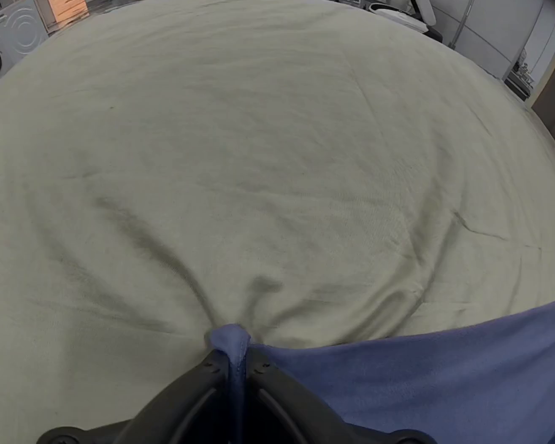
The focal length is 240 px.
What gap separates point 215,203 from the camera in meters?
0.117

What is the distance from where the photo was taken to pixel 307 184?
13.0 cm

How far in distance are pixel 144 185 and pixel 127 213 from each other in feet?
0.062

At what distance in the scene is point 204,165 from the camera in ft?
0.420

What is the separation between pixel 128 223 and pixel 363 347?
132 millimetres

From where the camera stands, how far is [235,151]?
0.136 meters

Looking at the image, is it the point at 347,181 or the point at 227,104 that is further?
the point at 227,104

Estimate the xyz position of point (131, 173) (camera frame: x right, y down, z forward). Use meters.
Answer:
(-0.083, -0.030, 0.121)

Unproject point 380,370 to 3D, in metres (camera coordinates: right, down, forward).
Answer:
(0.055, 0.072, 0.099)

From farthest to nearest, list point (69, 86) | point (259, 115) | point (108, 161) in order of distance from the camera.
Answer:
1. point (69, 86)
2. point (259, 115)
3. point (108, 161)

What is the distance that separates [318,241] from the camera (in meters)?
0.118

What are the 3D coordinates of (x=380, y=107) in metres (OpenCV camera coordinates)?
(0.092, -0.100, 0.186)

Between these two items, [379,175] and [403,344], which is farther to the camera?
[379,175]

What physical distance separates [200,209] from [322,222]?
6.2cm

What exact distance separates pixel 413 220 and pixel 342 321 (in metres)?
0.076

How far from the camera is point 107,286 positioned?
0.298 ft

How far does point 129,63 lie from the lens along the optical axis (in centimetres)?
19.8

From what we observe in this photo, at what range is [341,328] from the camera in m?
0.104

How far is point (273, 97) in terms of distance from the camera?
16.9 centimetres

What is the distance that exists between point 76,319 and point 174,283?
58 mm

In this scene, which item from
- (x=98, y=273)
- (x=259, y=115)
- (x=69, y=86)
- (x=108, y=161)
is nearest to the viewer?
(x=98, y=273)

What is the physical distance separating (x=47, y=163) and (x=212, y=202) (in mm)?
142
